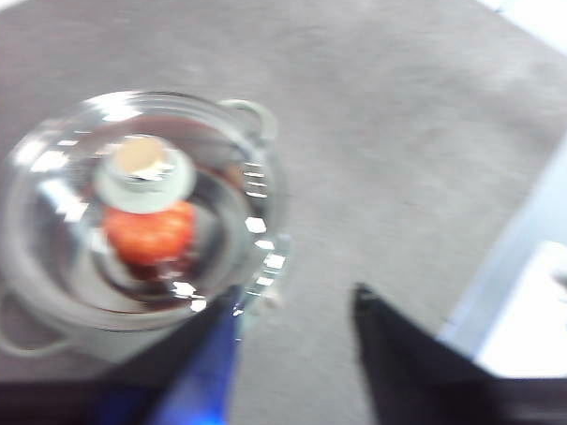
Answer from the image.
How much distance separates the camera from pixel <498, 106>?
26.9 in
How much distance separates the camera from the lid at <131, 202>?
13.5 in
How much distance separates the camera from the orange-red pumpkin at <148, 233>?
15.1 in
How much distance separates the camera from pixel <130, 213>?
14.7 in
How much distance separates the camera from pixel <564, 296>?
20.5 in
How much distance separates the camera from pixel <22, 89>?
23.3 in
